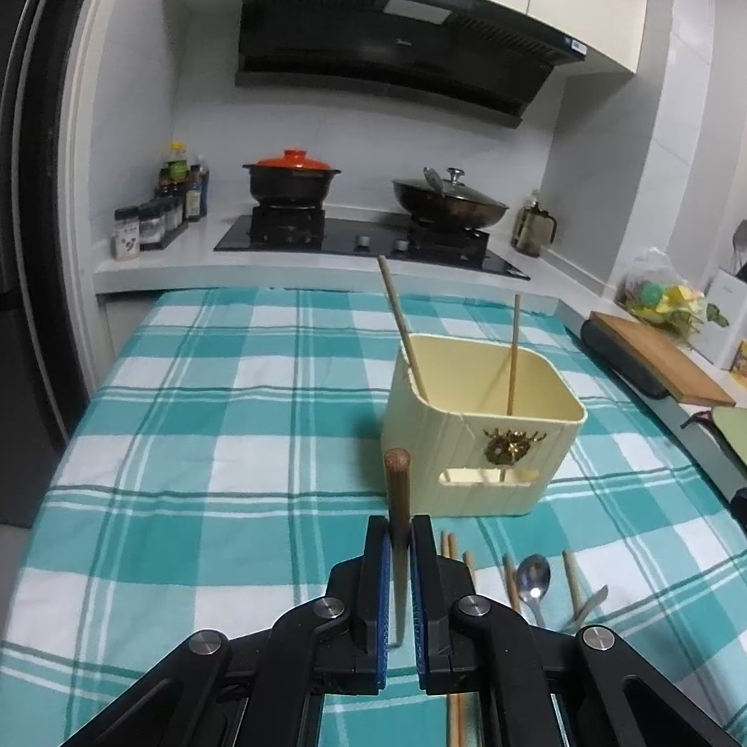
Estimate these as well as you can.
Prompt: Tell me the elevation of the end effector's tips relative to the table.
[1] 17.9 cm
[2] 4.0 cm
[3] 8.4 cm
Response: [1] 17.9 cm

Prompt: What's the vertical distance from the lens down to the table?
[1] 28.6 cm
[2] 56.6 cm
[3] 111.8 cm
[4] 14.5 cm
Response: [1] 28.6 cm

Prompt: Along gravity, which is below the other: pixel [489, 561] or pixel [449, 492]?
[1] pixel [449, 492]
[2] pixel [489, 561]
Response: [2] pixel [489, 561]

